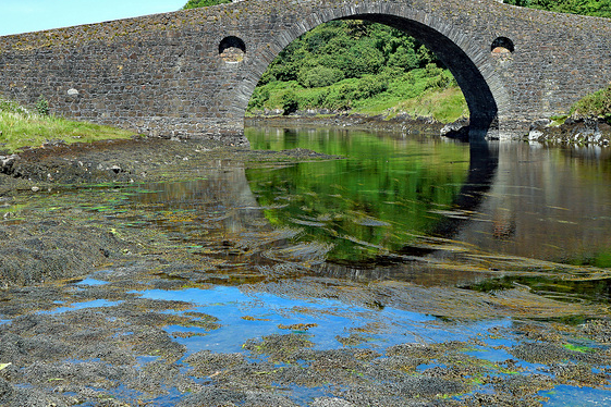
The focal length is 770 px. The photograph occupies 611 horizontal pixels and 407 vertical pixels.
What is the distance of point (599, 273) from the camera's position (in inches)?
331

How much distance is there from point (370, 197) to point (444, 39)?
1984cm

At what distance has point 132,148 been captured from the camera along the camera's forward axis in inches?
924

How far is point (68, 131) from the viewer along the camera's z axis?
24.9 m

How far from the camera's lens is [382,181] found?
18514 millimetres

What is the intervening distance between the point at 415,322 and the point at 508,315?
89 cm

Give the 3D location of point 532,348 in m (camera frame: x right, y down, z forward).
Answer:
(1.68, 1.08, 5.69)

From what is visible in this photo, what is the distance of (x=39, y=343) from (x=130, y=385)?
3.59ft

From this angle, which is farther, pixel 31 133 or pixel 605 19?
pixel 605 19

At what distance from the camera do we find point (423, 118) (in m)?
45.4

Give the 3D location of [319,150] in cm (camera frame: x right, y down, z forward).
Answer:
(54, -197, 2858)

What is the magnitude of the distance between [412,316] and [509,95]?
29.6m

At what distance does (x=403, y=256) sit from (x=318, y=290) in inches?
85.7

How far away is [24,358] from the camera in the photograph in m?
5.25

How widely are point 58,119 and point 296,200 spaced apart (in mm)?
15534

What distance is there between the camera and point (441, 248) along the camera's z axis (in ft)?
32.9

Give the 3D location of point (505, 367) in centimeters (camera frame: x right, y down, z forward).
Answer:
(138, 112, 527)

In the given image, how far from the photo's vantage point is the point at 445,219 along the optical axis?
1258 cm

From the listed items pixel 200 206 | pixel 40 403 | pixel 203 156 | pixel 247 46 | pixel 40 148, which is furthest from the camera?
pixel 247 46

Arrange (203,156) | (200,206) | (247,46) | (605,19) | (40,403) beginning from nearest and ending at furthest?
(40,403) < (200,206) < (203,156) < (247,46) < (605,19)

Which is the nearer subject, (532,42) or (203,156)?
(203,156)

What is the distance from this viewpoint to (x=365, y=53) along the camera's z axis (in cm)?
6062

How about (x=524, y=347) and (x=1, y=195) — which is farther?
(x=1, y=195)
